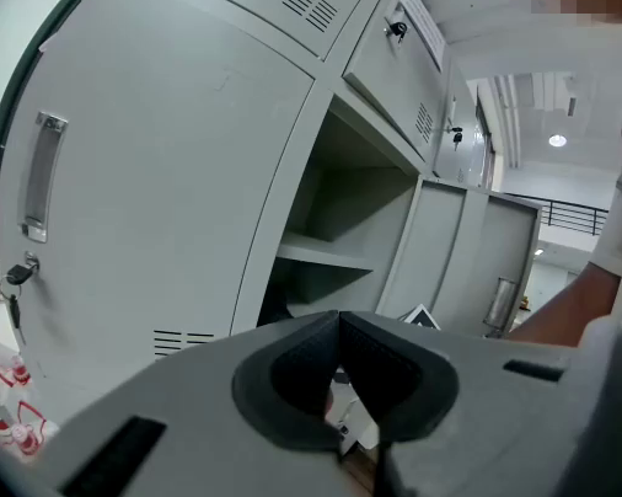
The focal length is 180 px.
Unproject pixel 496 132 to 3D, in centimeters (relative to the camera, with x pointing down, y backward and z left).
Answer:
(-278.5, -271.4, -457.1)

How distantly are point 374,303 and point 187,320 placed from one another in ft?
1.157

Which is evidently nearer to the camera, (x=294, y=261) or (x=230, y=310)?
(x=230, y=310)

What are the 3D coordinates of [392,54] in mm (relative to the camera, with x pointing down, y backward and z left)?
(-311, -185, -124)

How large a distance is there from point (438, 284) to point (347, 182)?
14.66 inches

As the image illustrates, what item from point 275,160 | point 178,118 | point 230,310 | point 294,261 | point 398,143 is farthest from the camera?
point 294,261

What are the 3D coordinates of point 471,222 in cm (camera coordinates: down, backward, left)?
(-4.1, -26.6, -29.3)

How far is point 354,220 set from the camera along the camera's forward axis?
48.0cm

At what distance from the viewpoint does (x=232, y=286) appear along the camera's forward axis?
0.641 feet

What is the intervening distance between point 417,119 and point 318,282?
1.592 feet

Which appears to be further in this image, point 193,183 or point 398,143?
point 398,143

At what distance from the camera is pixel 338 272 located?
501mm

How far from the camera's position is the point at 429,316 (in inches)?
8.25

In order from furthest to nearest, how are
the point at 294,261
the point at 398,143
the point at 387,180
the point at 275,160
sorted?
the point at 294,261, the point at 387,180, the point at 398,143, the point at 275,160

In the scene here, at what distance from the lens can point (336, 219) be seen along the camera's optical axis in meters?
0.540

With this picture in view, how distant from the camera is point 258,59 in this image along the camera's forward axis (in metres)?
0.129

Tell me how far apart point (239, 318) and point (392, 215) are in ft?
1.162

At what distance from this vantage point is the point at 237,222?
7.02 inches

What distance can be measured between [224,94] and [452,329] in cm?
48.1

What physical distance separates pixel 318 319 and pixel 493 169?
6523mm

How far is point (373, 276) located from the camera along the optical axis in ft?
1.348

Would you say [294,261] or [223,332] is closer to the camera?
[223,332]

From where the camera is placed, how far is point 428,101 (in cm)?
26.7
